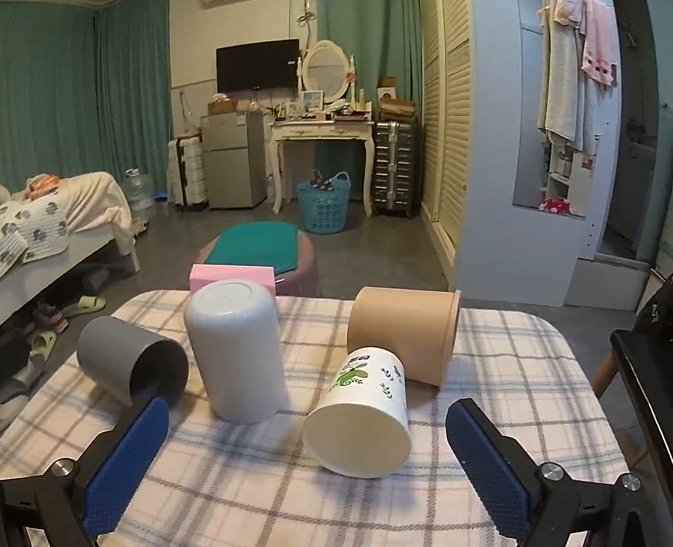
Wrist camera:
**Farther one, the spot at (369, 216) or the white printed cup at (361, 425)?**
Of the spot at (369, 216) and the white printed cup at (361, 425), the more remote from the camera is the spot at (369, 216).

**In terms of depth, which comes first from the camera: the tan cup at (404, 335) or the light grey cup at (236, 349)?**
Between the light grey cup at (236, 349) and the tan cup at (404, 335), the nearer to the camera turns out to be the light grey cup.

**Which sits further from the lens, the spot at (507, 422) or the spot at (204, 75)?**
Comparing the spot at (204, 75) with the spot at (507, 422), the object at greater depth is the spot at (204, 75).

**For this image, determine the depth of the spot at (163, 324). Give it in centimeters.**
The distance between the lens and the spot at (163, 324) is 36.5 cm.

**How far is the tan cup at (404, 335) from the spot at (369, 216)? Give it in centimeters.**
The segment joining the tan cup at (404, 335) and the spot at (369, 216) has a length of 226.6 cm.

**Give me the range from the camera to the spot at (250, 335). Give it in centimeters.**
From the viewpoint of this photo, the spot at (250, 335) is 21.6 cm away.

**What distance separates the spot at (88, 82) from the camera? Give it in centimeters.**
Seen from the camera, the spot at (88, 82) lies at a depth of 237.5 cm.

